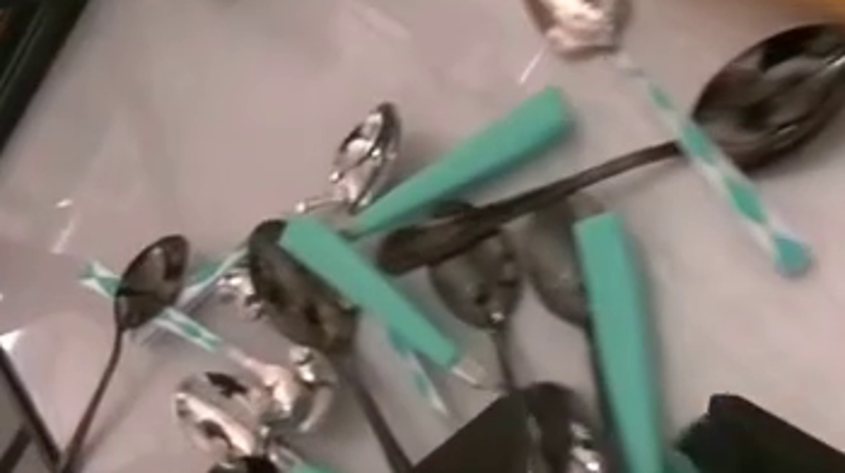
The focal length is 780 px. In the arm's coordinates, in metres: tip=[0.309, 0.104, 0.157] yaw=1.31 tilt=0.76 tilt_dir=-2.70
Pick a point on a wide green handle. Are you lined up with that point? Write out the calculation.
Wide green handle: at (532, 129)
Where the gripper would land if it went straight down: (841, 438)
Gap right in the image ≈ -0.110 m
Gap up in the image ≈ 0.124 m
Image right, in the arm's axes = (cos(yaw), sin(yaw)) = (cos(1.31), sin(1.31)) = (0.258, 0.966)
Image up, in the arm's axes = (-sin(yaw), cos(yaw)) = (-0.966, 0.258)
Move = gap right * image right + gap up * image up = -0.110 * (0.258, 0.966) + 0.124 * (-0.966, 0.258) = (-0.148, -0.074) m
Target = tip + move = (0.309, 0.104) + (-0.148, -0.074) = (0.161, 0.030) m
Length of the move = sqrt((-0.148)^2 + (-0.074)^2) = 0.165 m
Lined up (within 0.02 m)? 0.165 >= 0.02, so no
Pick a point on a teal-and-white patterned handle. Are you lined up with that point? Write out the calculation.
Teal-and-white patterned handle: at (785, 249)
Where the gripper would land if it went straight down: (841, 438)
Gap right in the image ≈ -0.012 m
Gap up in the image ≈ 0.062 m
Image right, in the arm's axes = (cos(yaw), sin(yaw)) = (cos(1.31), sin(1.31)) = (0.258, 0.966)
Image up, in the arm's axes = (-sin(yaw), cos(yaw)) = (-0.966, 0.258)
Move = gap right * image right + gap up * image up = -0.012 * (0.258, 0.966) + 0.062 * (-0.966, 0.258) = (-0.063, 0.004) m
Target = tip + move = (0.309, 0.104) + (-0.063, 0.004) = (0.246, 0.108) m
Length of the move = sqrt((-0.063)^2 + 0.004^2) = 0.063 m
Lined up (within 0.02 m)? 0.063 >= 0.02, so no
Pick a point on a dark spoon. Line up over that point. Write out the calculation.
Dark spoon: at (153, 278)
Where the gripper would land if it went straight down: (841, 438)
Gap right in the image ≈ -0.331 m
Gap up in the image ≈ 0.081 m
Image right, in the arm's axes = (cos(yaw), sin(yaw)) = (cos(1.31), sin(1.31)) = (0.258, 0.966)
Image up, in the arm's axes = (-sin(yaw), cos(yaw)) = (-0.966, 0.258)
Move = gap right * image right + gap up * image up = -0.331 * (0.258, 0.966) + 0.081 * (-0.966, 0.258) = (-0.164, -0.299) m
Target = tip + move = (0.309, 0.104) + (-0.164, -0.299) = (0.145, -0.195) m
Length of the move = sqrt((-0.164)^2 + (-0.299)^2) = 0.341 m
Lined up to begin with (within 0.02 m)? 0.341 >= 0.02, so no
